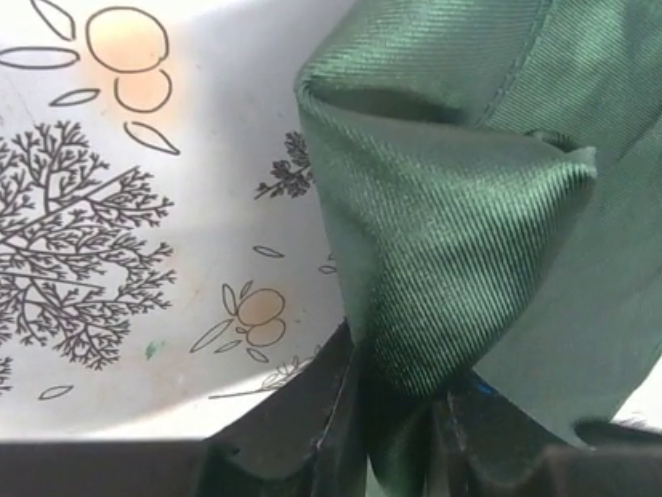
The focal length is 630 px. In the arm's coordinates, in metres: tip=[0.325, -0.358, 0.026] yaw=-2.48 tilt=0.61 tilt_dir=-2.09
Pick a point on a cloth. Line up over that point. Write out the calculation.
Cloth: at (558, 116)
Where the gripper would land: (381, 318)
Offset right in the image ≈ 0.047 m
Offset up in the image ≈ 0.042 m
Image right, in the arm's axes = (cos(yaw), sin(yaw)) = (cos(-2.48), sin(-2.48)) = (-0.789, -0.614)
Image up, in the arm's axes = (-sin(yaw), cos(yaw)) = (0.614, -0.789)
Move = offset right × image right + offset up × image up = 0.047 × (-0.789, -0.614) + 0.042 × (0.614, -0.789) = (-0.011, -0.062) m
New position = tip + move = (0.325, -0.358) + (-0.011, -0.062) = (0.314, -0.420) m
Length of the move = √((-0.011)² + (-0.062)²) = 0.063 m
Lined up before the move (within 0.02 m)? 0.063 ≥ 0.02, so no
